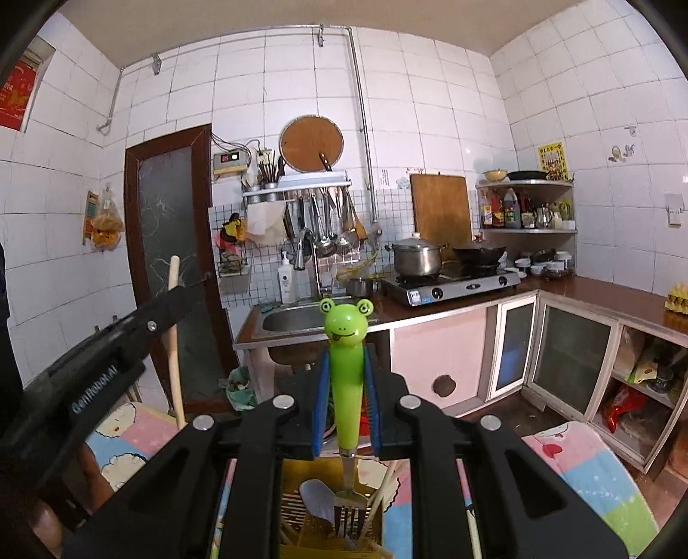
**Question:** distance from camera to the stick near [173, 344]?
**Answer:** 0.13 meters

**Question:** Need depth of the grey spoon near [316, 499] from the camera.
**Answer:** 0.19 meters

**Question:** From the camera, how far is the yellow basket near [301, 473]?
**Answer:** 0.20 meters

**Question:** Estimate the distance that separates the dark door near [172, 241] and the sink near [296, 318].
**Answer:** 0.94 meters

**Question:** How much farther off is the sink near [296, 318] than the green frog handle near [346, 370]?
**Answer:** 1.08 meters

